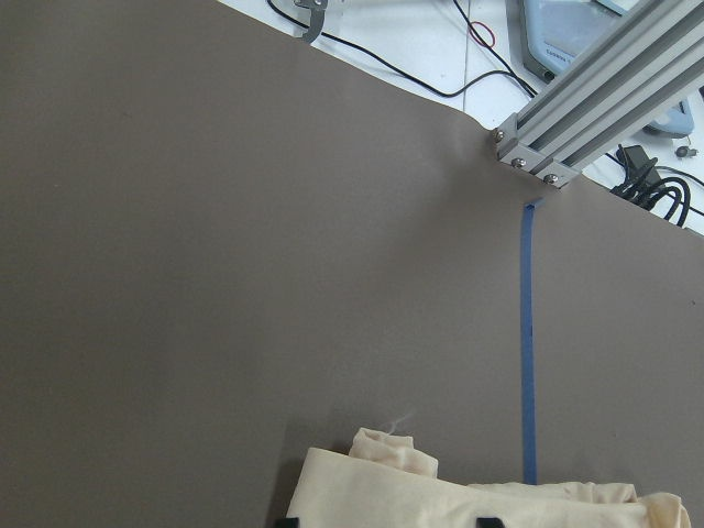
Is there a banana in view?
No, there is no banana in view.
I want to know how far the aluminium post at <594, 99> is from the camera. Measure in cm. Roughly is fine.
I'd say 34 centimetres.
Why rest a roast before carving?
Resting helps the meat hold on to its juices when it is cut.
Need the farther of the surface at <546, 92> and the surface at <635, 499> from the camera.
It's the surface at <546, 92>.
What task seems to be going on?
Probably handling or folding cloth.
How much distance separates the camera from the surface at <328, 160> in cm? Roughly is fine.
Somewhere near 33 centimetres.
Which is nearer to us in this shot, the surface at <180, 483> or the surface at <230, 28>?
It's the surface at <180, 483>.
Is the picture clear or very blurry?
The picture is fairly clear, with only some softness.
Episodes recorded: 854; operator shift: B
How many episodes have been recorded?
854 episodes
